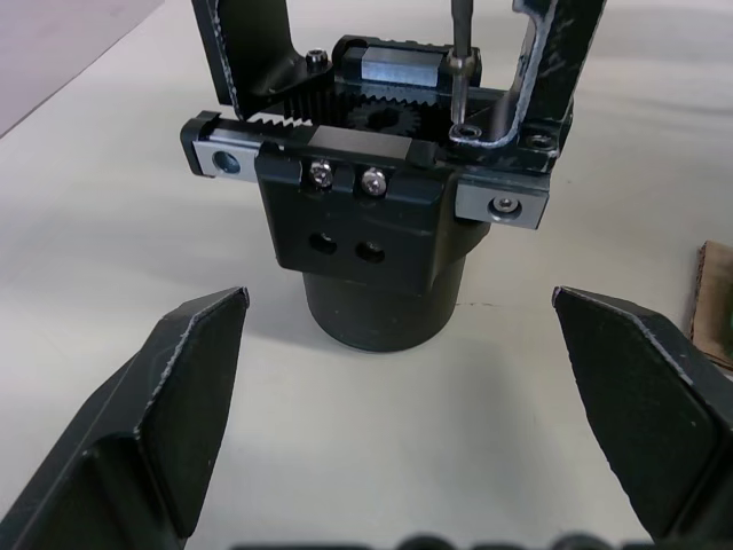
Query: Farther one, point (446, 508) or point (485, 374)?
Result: point (485, 374)
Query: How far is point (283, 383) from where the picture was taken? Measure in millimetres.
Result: 118
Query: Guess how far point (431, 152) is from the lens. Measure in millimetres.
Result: 81
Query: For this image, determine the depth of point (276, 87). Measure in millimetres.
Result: 98
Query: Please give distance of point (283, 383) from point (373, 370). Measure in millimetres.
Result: 24
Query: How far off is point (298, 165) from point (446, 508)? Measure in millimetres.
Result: 78
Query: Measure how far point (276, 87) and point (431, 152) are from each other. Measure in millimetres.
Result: 40
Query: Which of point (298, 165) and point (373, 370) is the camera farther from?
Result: point (373, 370)
